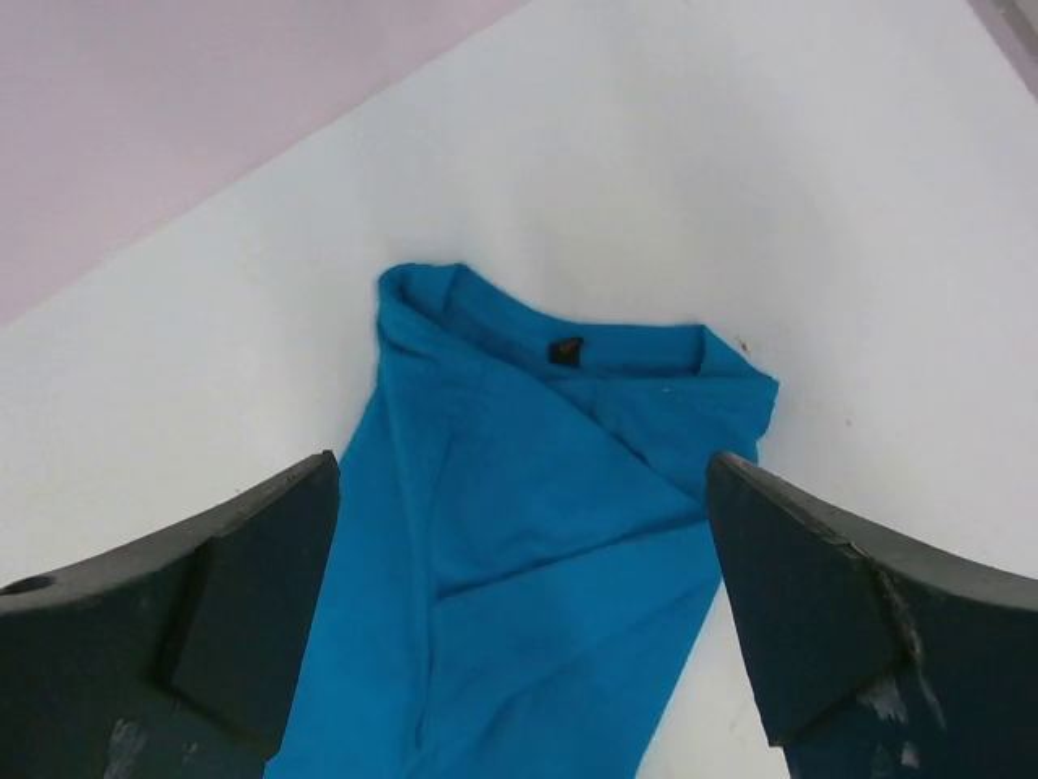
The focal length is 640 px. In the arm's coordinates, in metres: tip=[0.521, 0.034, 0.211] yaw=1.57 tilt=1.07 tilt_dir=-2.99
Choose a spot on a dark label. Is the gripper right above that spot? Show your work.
Dark label: pixel (568, 348)
Going straight down, the gripper lands at: (624, 475)
Gap right in the image ~ -0.028 m
Gap up in the image ~ 0.069 m
Image right, in the arm's axes = (cos(yaw), sin(yaw)) = (cos(1.57), sin(1.57)) = (0.001, 1.000)
Image up, in the arm's axes = (-sin(yaw), cos(yaw)) = (-1.000, 0.001)
Move = gap right * image right + gap up * image up = -0.028 * (0.001, 1.000) + 0.069 * (-1.000, 0.001) = (-0.069, -0.028) m
New position = tip + move = (0.521, 0.034) + (-0.069, -0.028) = (0.452, 0.006) m
Length of the move = sqrt((-0.069)**2 + (-0.028)**2) = 0.074 m
Lined up (within 0.02 m)? 0.074 >= 0.02, so no
